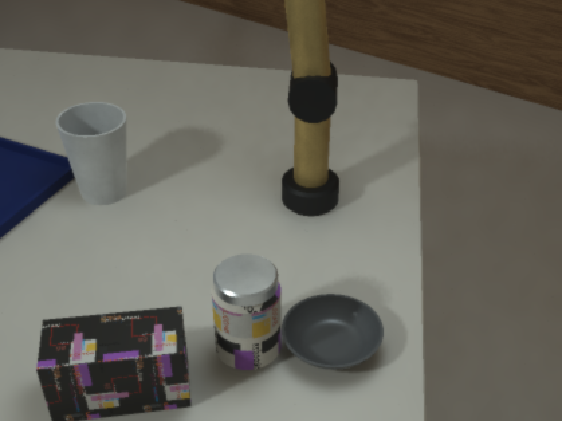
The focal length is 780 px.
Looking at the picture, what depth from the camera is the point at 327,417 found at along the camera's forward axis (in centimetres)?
71.3

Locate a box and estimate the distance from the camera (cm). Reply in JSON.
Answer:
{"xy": [114, 364], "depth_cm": 67.5}

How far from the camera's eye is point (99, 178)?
0.943 meters

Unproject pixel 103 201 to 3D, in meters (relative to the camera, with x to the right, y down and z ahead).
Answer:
(-0.213, -0.009, 0.968)

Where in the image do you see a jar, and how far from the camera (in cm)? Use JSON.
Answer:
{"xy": [247, 311], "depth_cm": 70.6}

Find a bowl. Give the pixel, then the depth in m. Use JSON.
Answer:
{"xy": [331, 331], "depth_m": 0.795}

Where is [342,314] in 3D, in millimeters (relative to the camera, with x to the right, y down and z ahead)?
(65, 109, 807)

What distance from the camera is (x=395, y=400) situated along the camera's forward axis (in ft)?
2.389

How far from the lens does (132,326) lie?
2.316 ft

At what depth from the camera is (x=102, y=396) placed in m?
0.698

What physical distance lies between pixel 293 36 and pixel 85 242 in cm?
33.3

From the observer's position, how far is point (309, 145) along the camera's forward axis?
2.976 ft

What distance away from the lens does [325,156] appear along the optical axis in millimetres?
924

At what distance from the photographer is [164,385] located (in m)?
0.701
